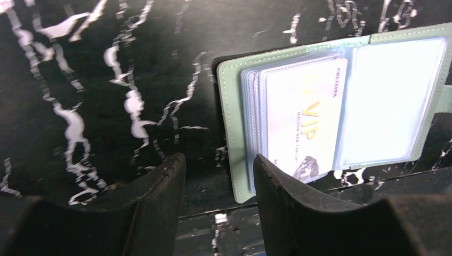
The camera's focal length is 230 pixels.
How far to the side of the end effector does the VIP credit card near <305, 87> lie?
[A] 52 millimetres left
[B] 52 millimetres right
B
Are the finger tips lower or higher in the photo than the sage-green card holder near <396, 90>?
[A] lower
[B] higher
A
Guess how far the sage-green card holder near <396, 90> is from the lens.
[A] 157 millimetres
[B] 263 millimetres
A
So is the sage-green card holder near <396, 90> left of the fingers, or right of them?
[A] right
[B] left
A
